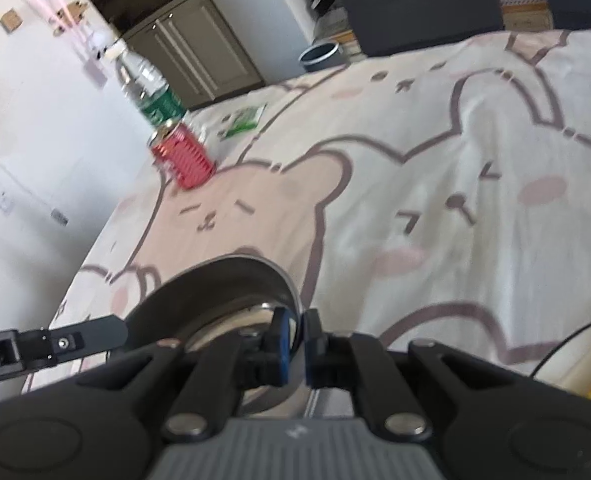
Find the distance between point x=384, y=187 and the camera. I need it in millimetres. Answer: Somewhere near 354 millimetres.
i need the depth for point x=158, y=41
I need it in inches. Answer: 89.3 inches.
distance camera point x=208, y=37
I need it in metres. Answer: The depth is 2.187 metres.
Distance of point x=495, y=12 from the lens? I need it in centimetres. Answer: Roughly 67.3 centimetres.
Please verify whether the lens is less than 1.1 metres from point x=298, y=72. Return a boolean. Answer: false
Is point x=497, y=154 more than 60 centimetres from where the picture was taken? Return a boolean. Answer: false
